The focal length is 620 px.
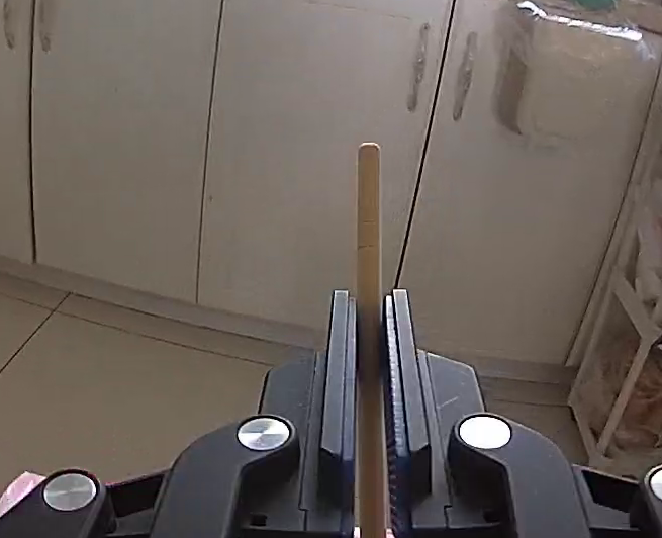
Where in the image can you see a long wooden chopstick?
[370, 225]

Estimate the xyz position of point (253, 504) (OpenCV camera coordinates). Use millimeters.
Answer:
(-10, 31, 78)

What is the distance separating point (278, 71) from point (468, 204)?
39.2 centimetres

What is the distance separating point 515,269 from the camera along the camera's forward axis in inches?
43.11

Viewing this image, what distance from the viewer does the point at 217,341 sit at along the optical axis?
124.7cm

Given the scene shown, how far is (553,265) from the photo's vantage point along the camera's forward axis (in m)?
1.083

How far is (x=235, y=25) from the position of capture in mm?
946

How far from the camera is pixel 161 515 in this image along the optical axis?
70 mm

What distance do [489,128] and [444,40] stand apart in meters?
0.163

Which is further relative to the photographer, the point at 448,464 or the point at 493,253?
the point at 493,253

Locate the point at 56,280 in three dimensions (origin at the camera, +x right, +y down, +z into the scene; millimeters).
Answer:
(-586, 43, 1248)

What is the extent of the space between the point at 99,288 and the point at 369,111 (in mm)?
675

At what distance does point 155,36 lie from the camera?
3.178 ft

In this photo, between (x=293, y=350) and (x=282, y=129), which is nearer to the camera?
(x=282, y=129)

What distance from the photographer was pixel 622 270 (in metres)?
0.991

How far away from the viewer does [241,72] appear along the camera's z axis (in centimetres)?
98.3

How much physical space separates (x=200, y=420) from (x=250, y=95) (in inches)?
22.18

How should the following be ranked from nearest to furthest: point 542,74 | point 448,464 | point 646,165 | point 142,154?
point 448,464 → point 542,74 → point 646,165 → point 142,154
